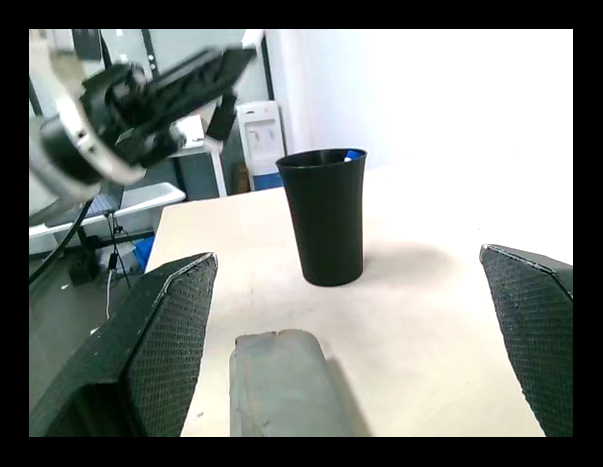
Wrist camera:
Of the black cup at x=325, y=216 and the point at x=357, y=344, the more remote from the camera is the black cup at x=325, y=216.
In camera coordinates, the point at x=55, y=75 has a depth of 0.233 metres.
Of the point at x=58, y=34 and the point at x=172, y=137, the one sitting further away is the point at x=172, y=137.
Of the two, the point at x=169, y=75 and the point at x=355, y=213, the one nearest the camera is the point at x=169, y=75.
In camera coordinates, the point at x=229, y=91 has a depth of 0.247 metres.
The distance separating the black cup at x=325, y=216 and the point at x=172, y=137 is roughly 0.139 metres.
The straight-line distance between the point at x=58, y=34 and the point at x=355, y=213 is 0.247 metres.
